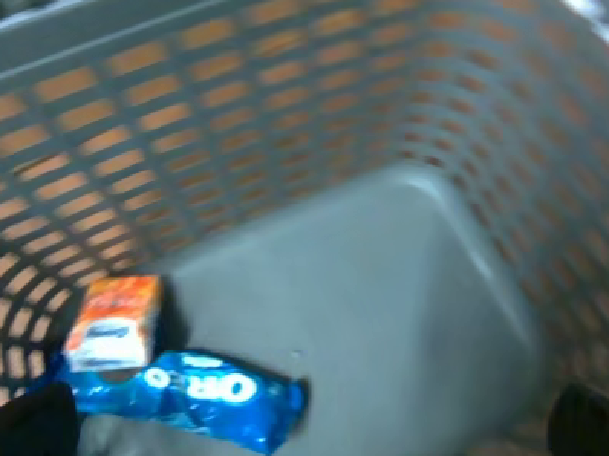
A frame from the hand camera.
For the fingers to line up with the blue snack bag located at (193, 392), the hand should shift 8.6 cm left.
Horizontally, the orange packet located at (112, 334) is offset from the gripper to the left.
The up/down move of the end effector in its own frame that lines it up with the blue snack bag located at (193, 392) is 19.0 cm down.
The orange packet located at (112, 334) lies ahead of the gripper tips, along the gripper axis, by 20.9 cm.
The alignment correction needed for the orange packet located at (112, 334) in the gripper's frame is 13.9 cm left and 14.2 cm down.
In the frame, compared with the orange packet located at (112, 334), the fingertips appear lower.
